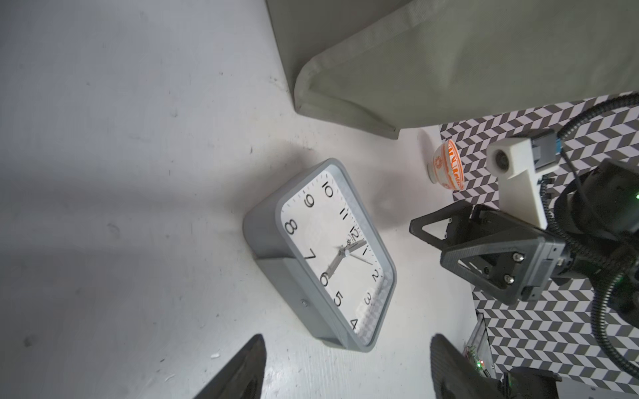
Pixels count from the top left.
Are the camera and the surface at (104, 288) separated by more than 0.05 m? Answer yes or no.
Yes.
From where this photo was taken, how far away is the surface at (85, 308) (meters)? Tell me briefly.
The surface at (85, 308) sits about 0.107 m away.
Tell me which of the surface at (287, 87) and the surface at (463, 37) is more distant from the lens. Tell me briefly.
The surface at (287, 87), I'd say.
From the camera's viewpoint, is the surface at (358, 381) closer in than the surface at (147, 366)? Answer yes or no.
No.
What distance separates the surface at (187, 87) from the camera (meters)? Tell me briefly.
The camera is 0.162 m from the surface at (187, 87).
